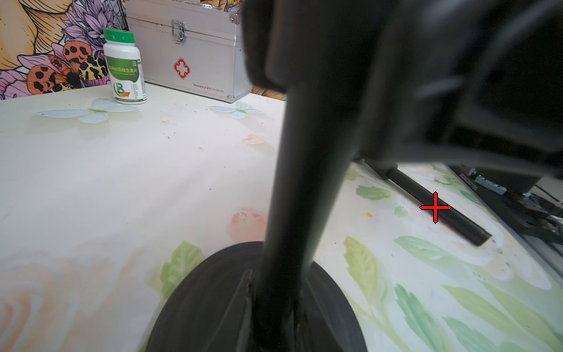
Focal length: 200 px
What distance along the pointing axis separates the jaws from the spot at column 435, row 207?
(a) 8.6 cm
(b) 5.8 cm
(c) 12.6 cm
c
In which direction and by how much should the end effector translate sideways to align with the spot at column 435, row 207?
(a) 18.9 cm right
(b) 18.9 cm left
a
